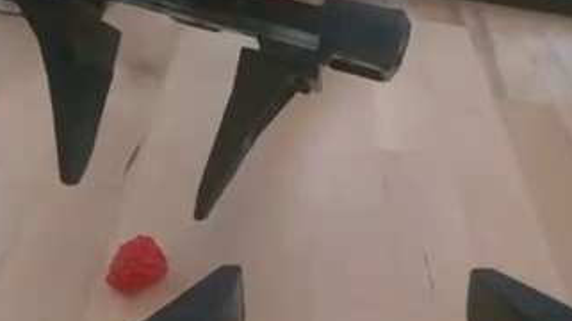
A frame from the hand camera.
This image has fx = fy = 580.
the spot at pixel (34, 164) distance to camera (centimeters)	31.6
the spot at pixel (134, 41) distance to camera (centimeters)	42.2
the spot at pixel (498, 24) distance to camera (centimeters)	53.4
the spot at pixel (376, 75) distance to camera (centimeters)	22.4
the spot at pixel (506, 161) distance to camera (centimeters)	38.1
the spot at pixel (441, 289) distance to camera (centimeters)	29.2
